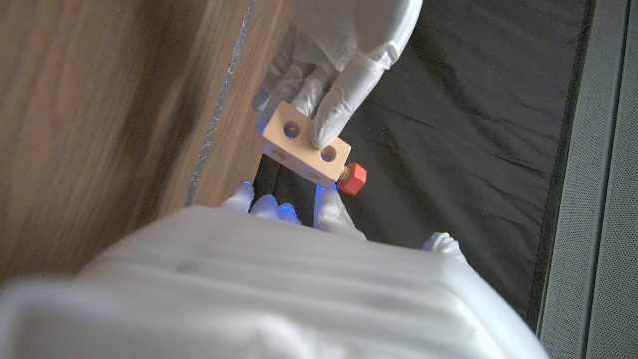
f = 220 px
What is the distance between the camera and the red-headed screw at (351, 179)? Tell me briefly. Relative to the camera, the red-headed screw at (351, 179) sits at a depth of 16.2 cm.
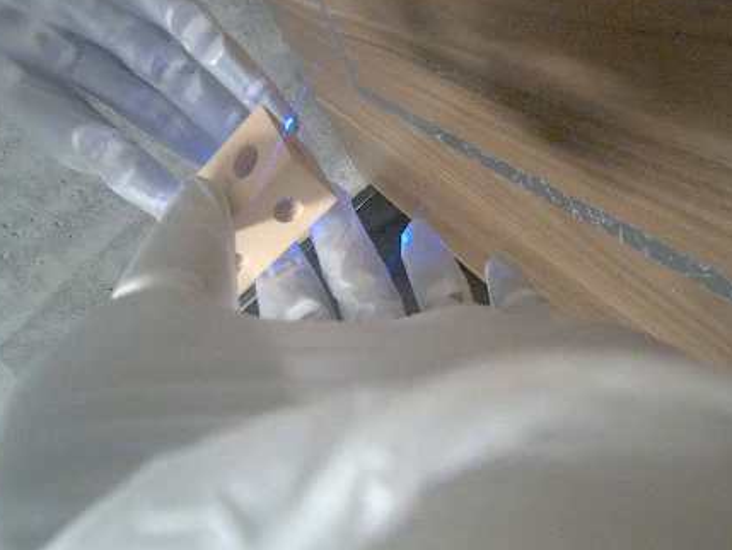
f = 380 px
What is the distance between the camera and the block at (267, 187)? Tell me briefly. Relative to the camera, the block at (267, 187) sits at a depth of 12.3 cm.
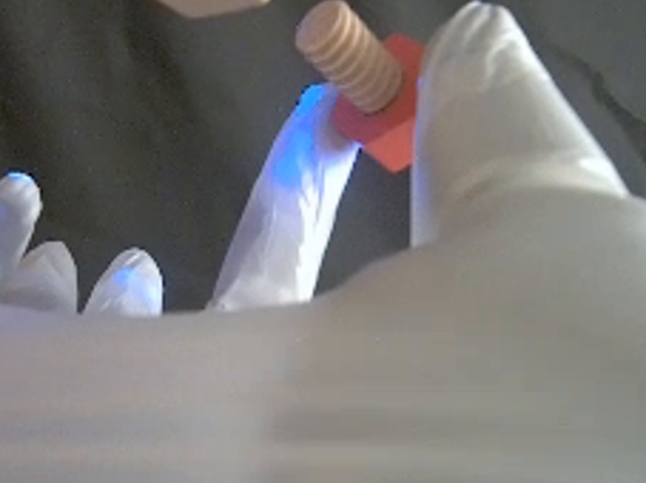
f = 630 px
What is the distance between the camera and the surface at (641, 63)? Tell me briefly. Relative to the camera, the surface at (641, 63) sits at a depth of 68.5 cm.
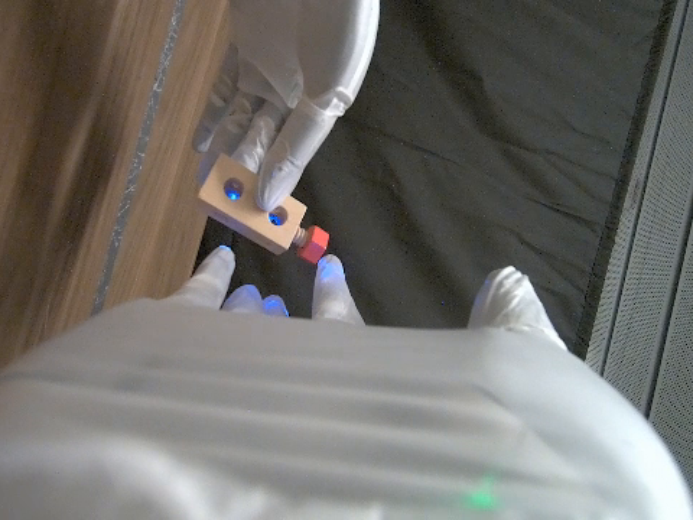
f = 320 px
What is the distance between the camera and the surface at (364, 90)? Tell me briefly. Relative to the camera, the surface at (364, 90) sits at a depth of 65.9 cm.
